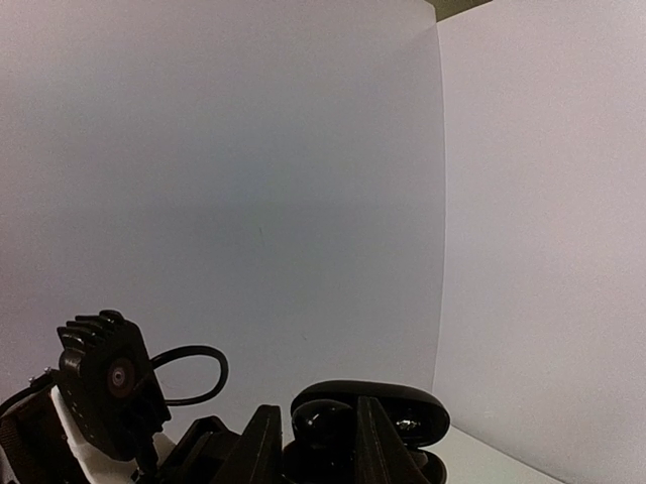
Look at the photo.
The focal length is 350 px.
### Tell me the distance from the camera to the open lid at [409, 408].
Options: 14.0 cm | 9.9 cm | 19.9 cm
9.9 cm

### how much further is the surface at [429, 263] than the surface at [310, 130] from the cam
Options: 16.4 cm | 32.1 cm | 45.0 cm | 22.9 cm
16.4 cm

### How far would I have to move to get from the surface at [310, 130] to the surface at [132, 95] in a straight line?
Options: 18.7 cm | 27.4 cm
27.4 cm

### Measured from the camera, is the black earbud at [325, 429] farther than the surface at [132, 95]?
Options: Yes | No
No

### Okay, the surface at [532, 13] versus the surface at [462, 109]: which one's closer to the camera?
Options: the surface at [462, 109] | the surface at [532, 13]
the surface at [532, 13]

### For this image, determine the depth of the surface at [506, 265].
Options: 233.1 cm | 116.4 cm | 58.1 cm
58.1 cm

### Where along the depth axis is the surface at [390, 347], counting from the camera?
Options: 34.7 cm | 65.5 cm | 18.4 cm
65.5 cm

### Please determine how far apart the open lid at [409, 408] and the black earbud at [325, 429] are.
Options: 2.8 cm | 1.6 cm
2.8 cm

